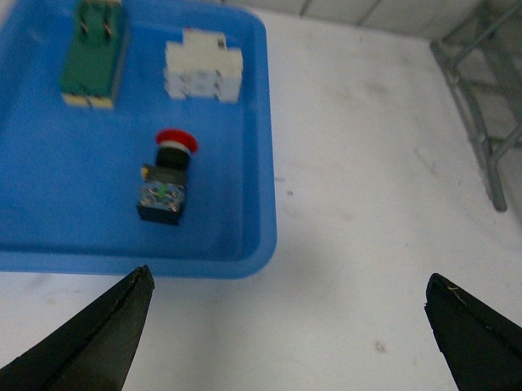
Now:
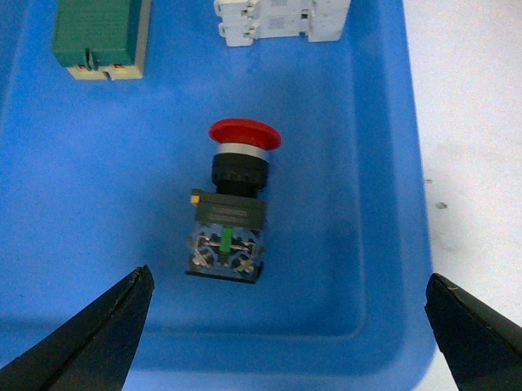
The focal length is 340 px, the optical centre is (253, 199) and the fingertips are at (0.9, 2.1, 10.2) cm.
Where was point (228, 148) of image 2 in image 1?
[167, 143]
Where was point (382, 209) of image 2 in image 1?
[252, 188]
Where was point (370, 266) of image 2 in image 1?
[245, 218]
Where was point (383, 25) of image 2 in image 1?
[257, 94]
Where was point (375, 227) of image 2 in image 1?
[249, 197]
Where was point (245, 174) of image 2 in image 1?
[176, 157]
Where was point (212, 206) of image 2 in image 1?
[155, 172]
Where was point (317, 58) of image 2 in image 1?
[223, 110]
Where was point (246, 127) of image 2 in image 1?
[179, 133]
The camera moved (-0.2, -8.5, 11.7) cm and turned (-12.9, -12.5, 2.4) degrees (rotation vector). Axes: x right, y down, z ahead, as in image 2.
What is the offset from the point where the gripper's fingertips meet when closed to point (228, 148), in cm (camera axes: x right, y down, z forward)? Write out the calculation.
In image 1: (167, 143)
Lens distortion: small
Corrected for the turn = (167, 143) rotated by (12.9, 12.5, -2.4) degrees = (236, 65)
Shift in y = 65 - 148 = -83 px
Pixels from centre = 65 - 199 = -134 px
Depth = (focal length × move down - pixels from centre × move ahead) / shift = (340 × (-8.5) - (-134) × 11.7) / (-83) = (-2890 - (-1567.8)) / (-83) = -1322.2 / (-83) = 15.9 cm
Right of the camera = (x - centre x) × depth / focal length = (228 - 253) × 15.9 / 340 = -1.2 cm
Down from the camera = (y - centre y) × depth / focal length = (148 - 199) × 15.9 / 340 = -2.4 cm
From the fingertips = (right, down, depth) - fingertips = (-1.2, -2.4, 15.9) - (0.9, 2.1, 10.2) = (-2.1, -4.5, 5.7) cm
Between the fingers? no
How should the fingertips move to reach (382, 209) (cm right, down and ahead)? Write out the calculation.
In image 1: (252, 188)
Lens distortion: small
Corrected for the turn = (252, 188) rotated by (12.9, 12.5, -2.4) degrees = (327, 106)
Shift in y = 106 - 209 = -103 px
Pixels from centre = 106 - 199 = -93 px
Depth = (focal length × move down - pixels from centre × move ahead) / shift = (340 × (-8.5) - (-93) × 11.7) / (-103) = (-2890 - (-1088.1)) / (-103) = -1801.9 / (-103) = 17.5 cm
Right of the camera = (x - centre x) × depth / focal length = (382 - 253) × 17.5 / 340 = 6.6 cm
Down from the camera = (y - centre y) × depth / focal length = (209 - 199) × 17.5 / 340 = 0.5 cm
From the fingertips = (right, down, depth) - fingertips = (6.6, 0.5, 17.5) - (0.9, 2.1, 10.2) = (5.7, -1.6, 7.3) cm
Between the fingers? no
